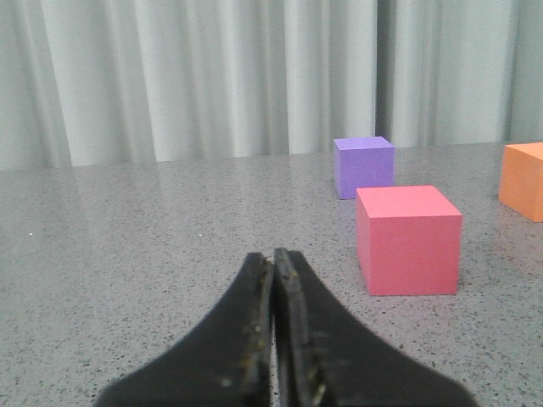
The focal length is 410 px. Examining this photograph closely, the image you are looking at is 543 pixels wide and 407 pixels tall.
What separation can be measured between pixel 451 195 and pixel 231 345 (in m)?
0.456

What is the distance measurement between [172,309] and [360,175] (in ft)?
0.879

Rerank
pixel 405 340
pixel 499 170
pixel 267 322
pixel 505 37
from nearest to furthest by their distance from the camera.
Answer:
1. pixel 267 322
2. pixel 405 340
3. pixel 499 170
4. pixel 505 37

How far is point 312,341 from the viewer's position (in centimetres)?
7.2

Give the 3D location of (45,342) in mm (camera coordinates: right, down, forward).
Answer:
(-146, 101, 270)

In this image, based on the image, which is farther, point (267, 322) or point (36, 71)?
point (36, 71)

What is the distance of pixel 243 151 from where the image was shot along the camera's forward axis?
0.719 metres

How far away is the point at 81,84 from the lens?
686 mm

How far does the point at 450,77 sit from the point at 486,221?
1.255 ft

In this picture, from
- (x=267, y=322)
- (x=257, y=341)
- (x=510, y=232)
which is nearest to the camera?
(x=257, y=341)

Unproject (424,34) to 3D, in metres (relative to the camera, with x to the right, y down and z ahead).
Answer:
(0.246, -0.243, 0.677)

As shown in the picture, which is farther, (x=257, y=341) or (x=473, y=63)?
(x=473, y=63)

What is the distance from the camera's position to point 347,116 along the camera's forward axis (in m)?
0.711

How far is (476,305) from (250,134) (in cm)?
50.1

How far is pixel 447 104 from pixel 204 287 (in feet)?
1.891

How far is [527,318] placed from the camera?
263 millimetres

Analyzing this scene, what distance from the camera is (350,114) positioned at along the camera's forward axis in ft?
2.319

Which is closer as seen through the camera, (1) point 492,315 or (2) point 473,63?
(1) point 492,315

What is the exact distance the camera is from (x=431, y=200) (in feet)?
0.979

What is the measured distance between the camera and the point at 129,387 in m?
0.056

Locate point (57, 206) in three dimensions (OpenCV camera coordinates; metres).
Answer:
(-0.270, 0.027, 0.528)

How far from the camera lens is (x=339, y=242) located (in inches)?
14.88

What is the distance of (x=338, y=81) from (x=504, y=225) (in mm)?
386
